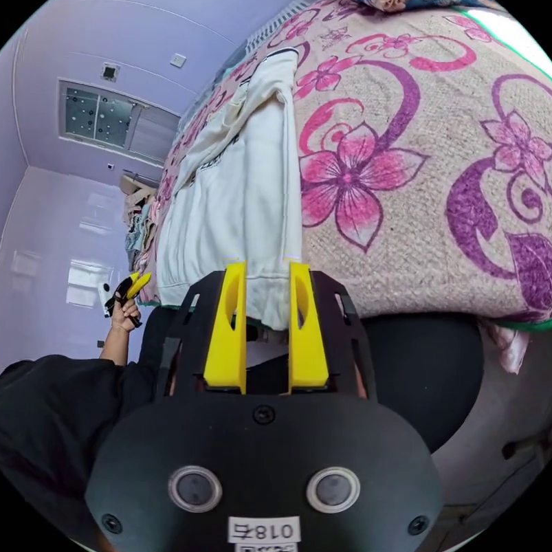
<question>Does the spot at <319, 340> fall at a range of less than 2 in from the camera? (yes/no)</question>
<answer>No.</answer>
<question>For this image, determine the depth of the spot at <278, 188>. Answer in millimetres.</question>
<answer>205 mm.</answer>
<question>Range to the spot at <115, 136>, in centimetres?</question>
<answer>123.0 cm.</answer>
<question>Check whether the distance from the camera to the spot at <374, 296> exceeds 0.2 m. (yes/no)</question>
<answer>No.</answer>
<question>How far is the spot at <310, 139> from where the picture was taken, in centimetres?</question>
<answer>19.0 cm.</answer>
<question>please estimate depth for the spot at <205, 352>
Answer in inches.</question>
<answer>2.7 in.</answer>
